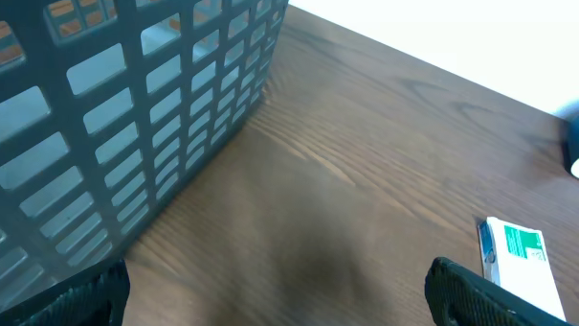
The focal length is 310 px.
Depth aside, aligning with the basket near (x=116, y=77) needs a move of 6.7 centimeters to the left and 4.8 centimeters up.
The axial distance from the jaws to the basket is 6.4 centimeters.
